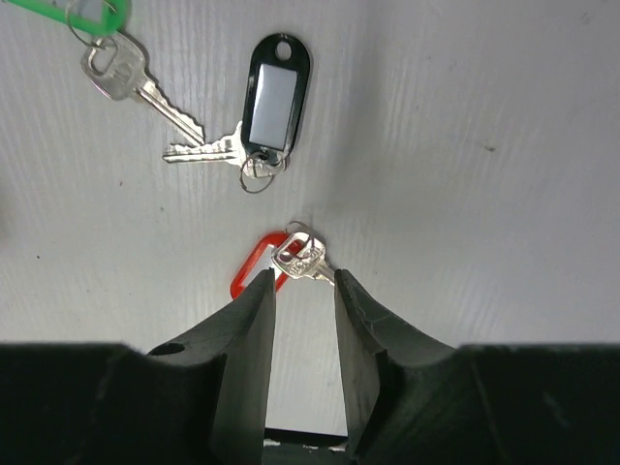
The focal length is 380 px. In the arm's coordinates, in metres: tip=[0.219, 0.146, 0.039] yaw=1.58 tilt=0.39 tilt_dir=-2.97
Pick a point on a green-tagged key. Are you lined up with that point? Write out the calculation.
Green-tagged key: pixel (93, 16)
Spot straight below the gripper: (310, 237)
Offset right in the picture ≈ -0.077 m
Offset up in the picture ≈ 0.091 m
Picture right, in the arm's axes = (cos(yaw), sin(yaw)) = (cos(1.58), sin(1.58)) = (-0.009, 1.000)
Picture up, in the arm's axes = (-sin(yaw), cos(yaw)) = (-1.000, -0.009)
Move = offset right × picture right + offset up × picture up = -0.077 × (-0.009, 1.000) + 0.091 × (-1.000, -0.009) = (-0.090, -0.078) m
Target = tip + move = (0.219, 0.146) + (-0.090, -0.078) = (0.129, 0.068) m
Length of the move = √((-0.090)² + (-0.078)²) = 0.119 m
Lined up (within 0.02 m)? 0.119 ≥ 0.02, so no
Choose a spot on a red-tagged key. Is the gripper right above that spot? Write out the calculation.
Red-tagged key: pixel (262, 254)
Spot straight below the gripper: (310, 237)
Offset right in the picture ≈ -0.023 m
Offset up in the picture ≈ -0.010 m
Picture right, in the arm's axes = (cos(yaw), sin(yaw)) = (cos(1.58), sin(1.58)) = (-0.009, 1.000)
Picture up, in the arm's axes = (-sin(yaw), cos(yaw)) = (-1.000, -0.009)
Move = offset right × picture right + offset up × picture up = -0.023 × (-0.009, 1.000) + (-0.010) × (-1.000, -0.009) = (0.010, -0.023) m
Target = tip + move = (0.219, 0.146) + (0.010, -0.023) = (0.229, 0.123) m
Length of the move = √(0.010² + (-0.023)²) = 0.025 m
Lined up (within 0.02 m)? 0.025 ≥ 0.02, so no
